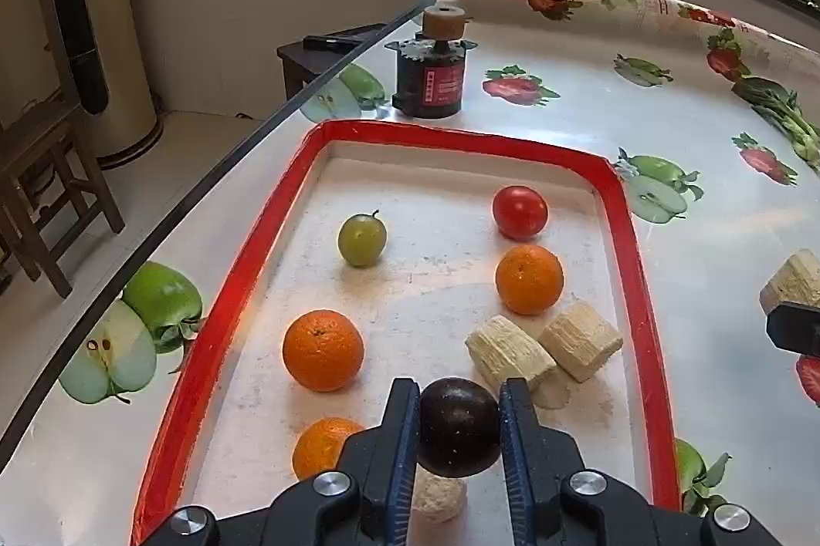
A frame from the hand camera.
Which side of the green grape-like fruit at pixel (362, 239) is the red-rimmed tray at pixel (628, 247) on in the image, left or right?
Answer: right
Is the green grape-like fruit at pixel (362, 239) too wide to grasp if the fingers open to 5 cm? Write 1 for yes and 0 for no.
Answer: 0
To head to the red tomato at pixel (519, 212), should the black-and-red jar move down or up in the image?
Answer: down
